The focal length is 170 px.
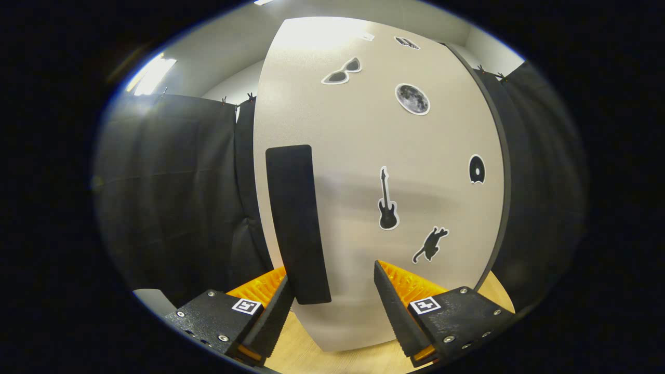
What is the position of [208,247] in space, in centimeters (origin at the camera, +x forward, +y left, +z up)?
(75.1, 76.5, -36.7)

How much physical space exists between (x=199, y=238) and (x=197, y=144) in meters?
0.653

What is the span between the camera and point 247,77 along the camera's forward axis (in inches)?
39.28

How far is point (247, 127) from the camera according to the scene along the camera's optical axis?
3.294ft

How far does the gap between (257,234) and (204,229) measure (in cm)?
36.1

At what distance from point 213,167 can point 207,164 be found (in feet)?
0.173

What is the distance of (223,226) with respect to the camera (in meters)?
0.876

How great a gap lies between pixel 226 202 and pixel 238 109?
82.3cm

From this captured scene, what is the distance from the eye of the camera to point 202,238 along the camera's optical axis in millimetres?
739

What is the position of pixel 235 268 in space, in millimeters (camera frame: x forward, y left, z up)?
(855, 651, -554)

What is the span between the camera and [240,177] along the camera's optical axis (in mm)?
1008

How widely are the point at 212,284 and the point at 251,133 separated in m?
1.171

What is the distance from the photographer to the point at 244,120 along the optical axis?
100.5cm

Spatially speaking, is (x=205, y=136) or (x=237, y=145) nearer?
(x=205, y=136)

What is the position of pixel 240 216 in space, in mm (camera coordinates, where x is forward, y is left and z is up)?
(982, 627, -169)

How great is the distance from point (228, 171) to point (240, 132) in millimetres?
332

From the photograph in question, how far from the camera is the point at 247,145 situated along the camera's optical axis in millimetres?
1005

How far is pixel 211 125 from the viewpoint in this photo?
83.0 cm

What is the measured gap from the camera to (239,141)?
39.67 inches
